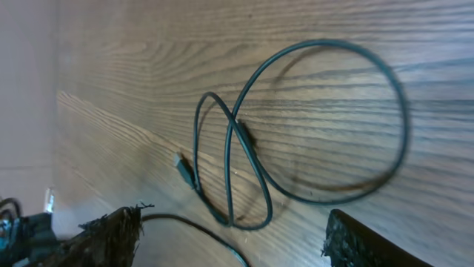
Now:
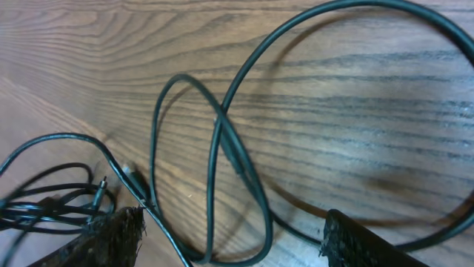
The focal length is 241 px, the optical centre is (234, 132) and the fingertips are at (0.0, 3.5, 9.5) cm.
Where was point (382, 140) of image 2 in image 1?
[349, 127]
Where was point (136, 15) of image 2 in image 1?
[177, 44]
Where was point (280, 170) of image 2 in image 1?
[284, 153]
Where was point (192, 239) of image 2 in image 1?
[225, 208]
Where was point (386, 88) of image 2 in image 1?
[350, 92]
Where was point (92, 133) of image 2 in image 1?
[145, 135]
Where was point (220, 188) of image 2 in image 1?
[244, 168]
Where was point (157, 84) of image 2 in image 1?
[195, 95]
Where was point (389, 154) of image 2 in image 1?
[353, 137]
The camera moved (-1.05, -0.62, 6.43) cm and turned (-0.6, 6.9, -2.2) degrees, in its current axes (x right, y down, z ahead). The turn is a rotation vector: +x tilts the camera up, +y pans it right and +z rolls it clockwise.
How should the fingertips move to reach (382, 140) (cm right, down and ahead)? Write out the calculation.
In image 1: (349, 127)
Lens distortion: small
Corrected for the turn = (349, 127) rotated by (0.6, -6.9, 2.2) degrees = (315, 128)
Shift in x = 315 - 382 = -67 px
Pixels from centre = 315 - 234 = 81 px
Depth = (focal length · move right - pixels from centre · move ahead) / shift = (241 · (-1.05) - 81 · 6.43) / (-67) = (-253.05 - 520.83) / (-67) = -773.88 / (-67) = 11.6 cm
Right of the camera = (x - centre x) · depth / focal length = (382 - 234) · 11.6 / 241 = 7.1 cm
Down from the camera = (y - centre y) · depth / focal length = (140 - 132) · 11.6 / 241 = 0.4 cm
From the fingertips = (right, down, depth) - fingertips = (7.1, 0.4, 11.6) - (0.0, 3.5, 9.5) = (7.1, -3.1, 2.1) cm
Between the fingers? no
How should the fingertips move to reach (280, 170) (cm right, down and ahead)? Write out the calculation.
In image 1: (284, 153)
Lens distortion: small
Corrected for the turn = (284, 153) rotated by (0.6, -6.9, 2.2) degrees = (254, 151)
Shift in x = 254 - 280 = -26 px
Pixels from centre = 254 - 234 = 20 px
Depth = (focal length · move right - pixels from centre · move ahead) / shift = (241 · (-1.05) - 20 · 6.43) / (-26) = (-253.05 - 128.6) / (-26) = -381.65 / (-26) = 14.7 cm
Right of the camera = (x - centre x) · depth / focal length = (280 - 234) · 14.7 / 241 = 2.8 cm
Down from the camera = (y - centre y) · depth / focal length = (170 - 132) · 14.7 / 241 = 2.3 cm
From the fingertips = (right, down, depth) - fingertips = (2.8, 2.3, 14.7) - (0.0, 3.5, 9.5) = (2.8, -1.2, 5.2) cm
Between the fingers? no
